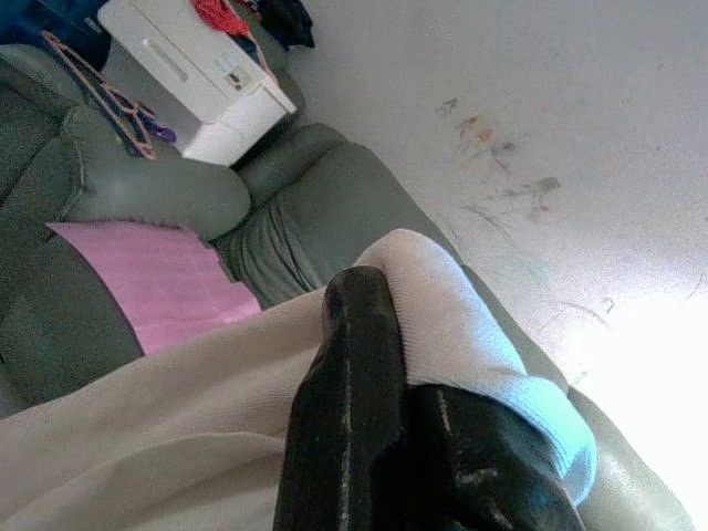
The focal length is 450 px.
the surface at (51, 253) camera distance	80 centimeters
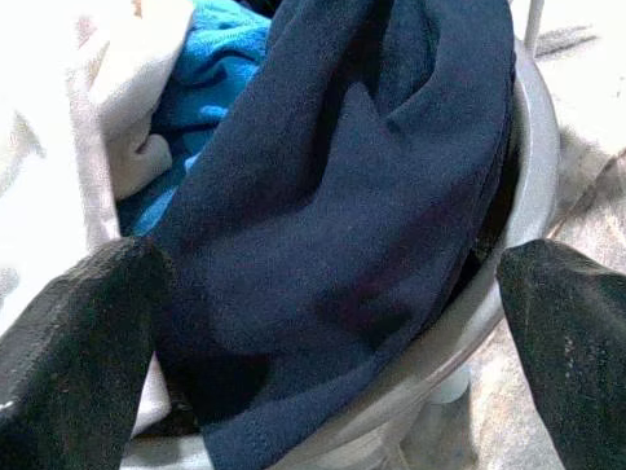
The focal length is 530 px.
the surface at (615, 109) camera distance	93 centimeters
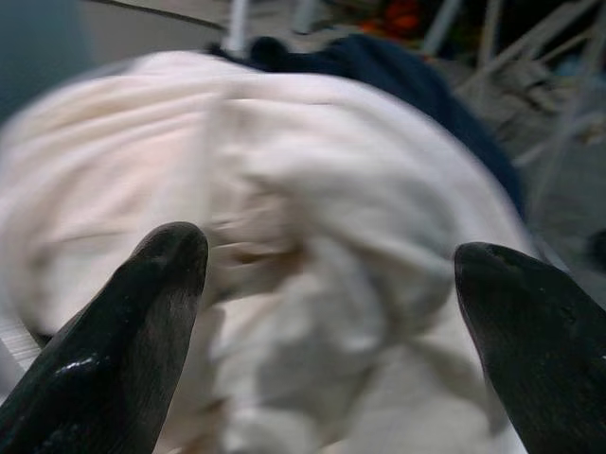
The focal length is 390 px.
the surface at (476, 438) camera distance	11 centimeters
